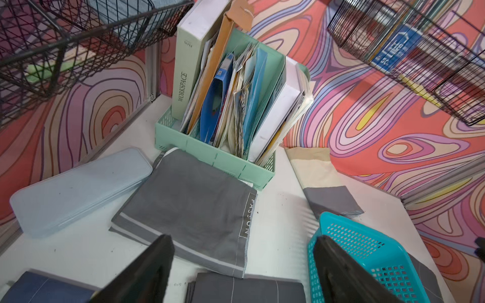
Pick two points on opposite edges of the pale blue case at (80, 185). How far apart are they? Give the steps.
Physical size ~ 9.1 cm
Edges: (73, 168), (92, 211)
Size in pixels = sqrt((92 - 73)**2 + (211 - 168)**2) = 47 px
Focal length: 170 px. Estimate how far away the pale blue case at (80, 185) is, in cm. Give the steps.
Depth = focal length * physical size / size in pixels = 170 * 9.1 / 47 = 32.9 cm
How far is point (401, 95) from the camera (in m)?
0.534
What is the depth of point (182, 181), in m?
0.430
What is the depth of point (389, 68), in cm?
33.2
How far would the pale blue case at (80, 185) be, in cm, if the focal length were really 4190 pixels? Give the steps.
Depth = focal length * physical size / size in pixels = 4190 * 9.1 / 47 = 811.3 cm
